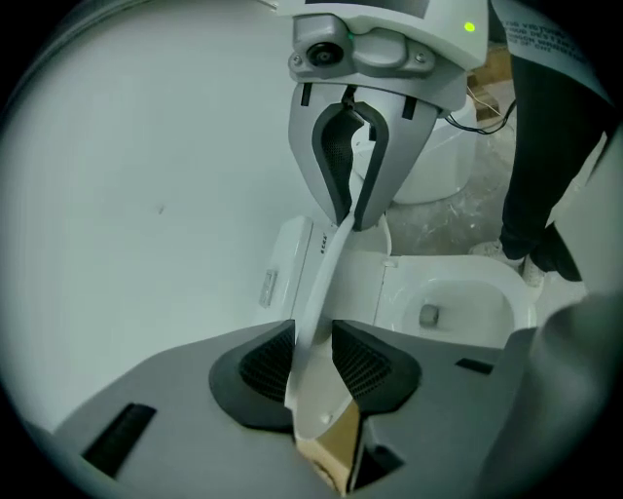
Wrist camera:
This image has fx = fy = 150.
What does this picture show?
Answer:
It shows two grey grippers holding a long white object near an open white toilet, with a person standing nearby.
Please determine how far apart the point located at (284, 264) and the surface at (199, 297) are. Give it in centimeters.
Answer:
28.2 centimeters
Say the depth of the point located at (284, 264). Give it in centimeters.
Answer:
32.5 centimeters
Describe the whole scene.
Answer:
Two grey grippers with black pads hold a long, thin white object between them in what looks like a bathroom. Behind them are a white toilet with its bowl open and a plain white surface filling the left side. A person in dark trousers stands at the right on a grey floor.
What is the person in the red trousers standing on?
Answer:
The trousers are black, not red; they stand on a grey floor.
